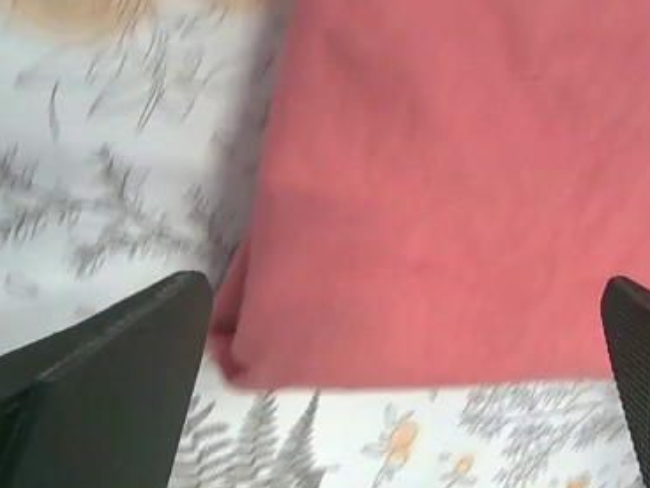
[request] What side-to-side motion aligns the claw with the pink cloth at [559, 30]? Reply in plain English.
[reply] With respect to the gripper tips, the lateral displacement of the pink cloth is 53 mm to the right.
[request] Camera-to-pink cloth range? Reply in plain English.
[reply] The pink cloth appears at a camera distance of 239 mm.
